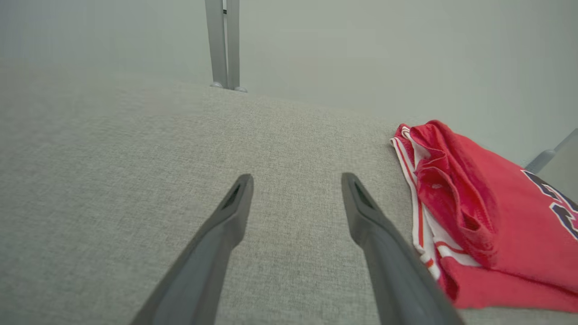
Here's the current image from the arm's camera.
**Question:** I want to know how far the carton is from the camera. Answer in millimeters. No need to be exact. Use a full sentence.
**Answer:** I can't see the carton here.

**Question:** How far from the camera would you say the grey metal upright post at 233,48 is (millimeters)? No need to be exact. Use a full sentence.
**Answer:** From where the picture was taken, the grey metal upright post at 233,48 is about 565 millimetres away.

